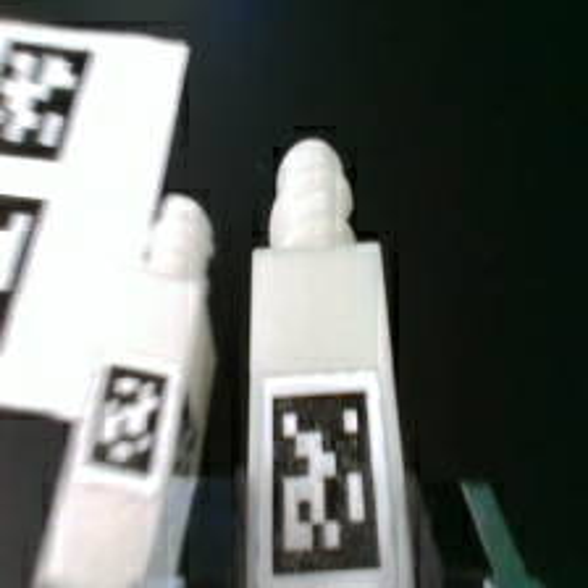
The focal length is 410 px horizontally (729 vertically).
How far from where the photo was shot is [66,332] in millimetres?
152

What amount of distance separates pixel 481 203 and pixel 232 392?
0.115m

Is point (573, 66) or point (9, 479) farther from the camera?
point (573, 66)

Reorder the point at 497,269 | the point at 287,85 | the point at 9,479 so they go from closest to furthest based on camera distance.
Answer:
the point at 9,479 < the point at 497,269 < the point at 287,85

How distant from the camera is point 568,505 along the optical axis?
5.40 inches

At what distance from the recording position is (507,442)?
0.144 metres

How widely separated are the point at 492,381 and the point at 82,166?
6.82 inches

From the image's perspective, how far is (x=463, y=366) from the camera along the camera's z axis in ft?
0.503

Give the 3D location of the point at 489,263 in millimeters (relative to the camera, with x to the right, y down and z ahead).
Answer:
(78, -6, 169)

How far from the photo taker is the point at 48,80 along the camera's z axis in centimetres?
19.8

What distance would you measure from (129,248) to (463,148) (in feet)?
0.481

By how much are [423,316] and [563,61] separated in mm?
125

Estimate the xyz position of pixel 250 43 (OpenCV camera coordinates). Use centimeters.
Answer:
(-2.4, -7.1, 21.1)

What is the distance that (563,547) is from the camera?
13.2cm

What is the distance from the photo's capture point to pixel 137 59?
0.205 m

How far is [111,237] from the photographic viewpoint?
167 millimetres

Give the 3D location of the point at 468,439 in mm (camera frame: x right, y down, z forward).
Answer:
(59, 29, 144)

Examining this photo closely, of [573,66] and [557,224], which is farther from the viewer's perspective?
[573,66]

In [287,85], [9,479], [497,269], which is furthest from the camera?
[287,85]

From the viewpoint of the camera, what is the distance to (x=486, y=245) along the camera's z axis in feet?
0.563

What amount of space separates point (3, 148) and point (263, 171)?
4.51 inches

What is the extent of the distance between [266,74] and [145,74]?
0.058 metres
